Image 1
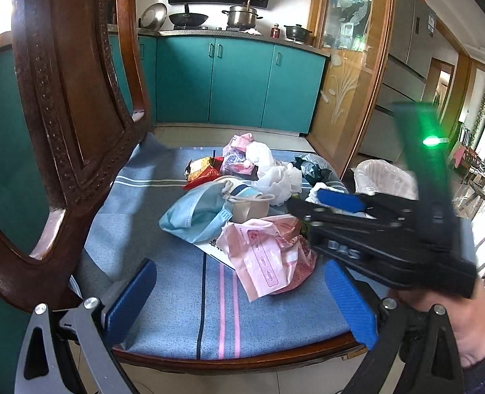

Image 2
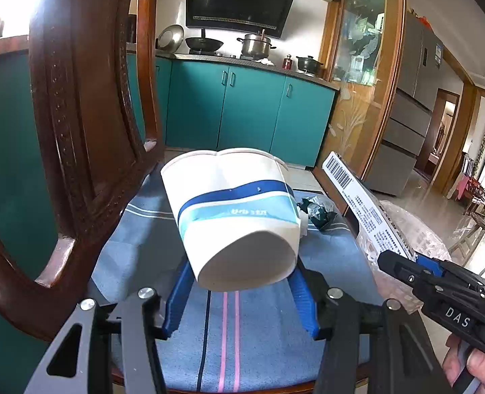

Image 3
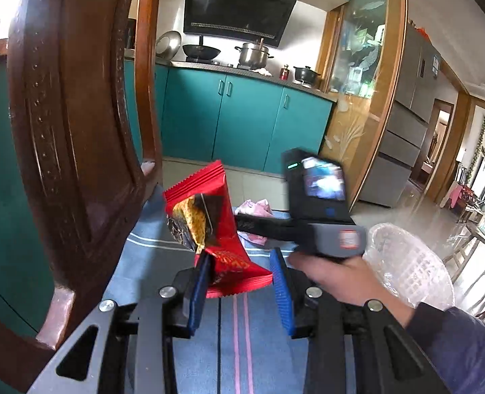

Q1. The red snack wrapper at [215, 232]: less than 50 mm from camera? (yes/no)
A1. No

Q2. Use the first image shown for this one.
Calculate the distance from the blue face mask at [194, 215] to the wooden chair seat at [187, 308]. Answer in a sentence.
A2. Measured point to point, the blue face mask at [194, 215] and the wooden chair seat at [187, 308] are 99 mm apart.

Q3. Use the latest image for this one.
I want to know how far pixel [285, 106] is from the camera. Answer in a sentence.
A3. From where the picture was taken, pixel [285, 106] is about 1404 mm away.

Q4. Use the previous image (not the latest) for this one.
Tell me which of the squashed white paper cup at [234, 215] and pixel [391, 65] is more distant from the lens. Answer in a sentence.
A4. Of the pair the squashed white paper cup at [234, 215] and pixel [391, 65], the one farther out is pixel [391, 65].

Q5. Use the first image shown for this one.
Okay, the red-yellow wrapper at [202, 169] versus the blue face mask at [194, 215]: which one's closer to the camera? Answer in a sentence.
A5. Between the red-yellow wrapper at [202, 169] and the blue face mask at [194, 215], the lens is nearest to the blue face mask.

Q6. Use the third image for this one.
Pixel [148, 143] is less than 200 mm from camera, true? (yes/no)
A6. No

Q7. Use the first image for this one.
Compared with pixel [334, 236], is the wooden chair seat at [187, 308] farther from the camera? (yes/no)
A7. Yes

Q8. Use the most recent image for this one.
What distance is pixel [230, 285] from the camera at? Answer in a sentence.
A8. The range from the camera to pixel [230, 285] is 114 mm.

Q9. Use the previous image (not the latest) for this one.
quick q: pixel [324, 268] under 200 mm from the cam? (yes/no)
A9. No

